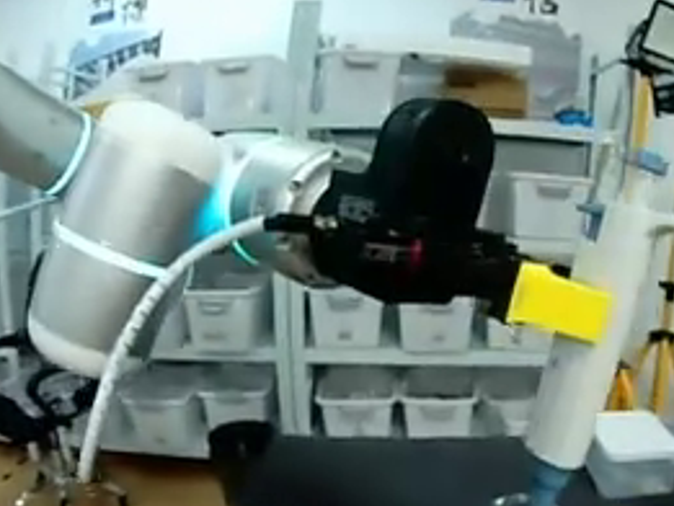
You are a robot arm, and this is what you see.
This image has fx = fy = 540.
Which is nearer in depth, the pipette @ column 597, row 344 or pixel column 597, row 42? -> pipette @ column 597, row 344
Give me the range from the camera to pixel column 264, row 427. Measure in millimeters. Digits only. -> 1969
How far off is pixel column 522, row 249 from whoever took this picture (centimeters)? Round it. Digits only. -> 182
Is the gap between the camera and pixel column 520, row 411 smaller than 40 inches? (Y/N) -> N
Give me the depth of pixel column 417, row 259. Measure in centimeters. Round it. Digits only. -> 25
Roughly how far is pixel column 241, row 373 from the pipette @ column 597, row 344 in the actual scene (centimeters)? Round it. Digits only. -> 216
